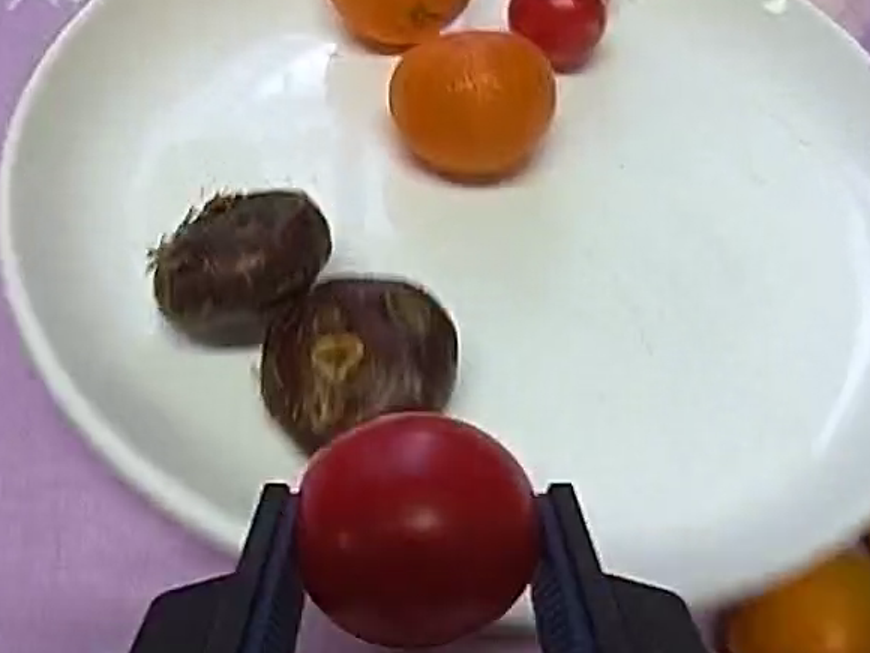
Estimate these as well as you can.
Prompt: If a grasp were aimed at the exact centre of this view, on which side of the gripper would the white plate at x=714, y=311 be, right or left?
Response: right

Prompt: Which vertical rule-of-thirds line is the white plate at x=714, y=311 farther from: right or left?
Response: left

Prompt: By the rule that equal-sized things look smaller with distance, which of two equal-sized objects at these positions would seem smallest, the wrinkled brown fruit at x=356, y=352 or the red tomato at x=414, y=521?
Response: the wrinkled brown fruit

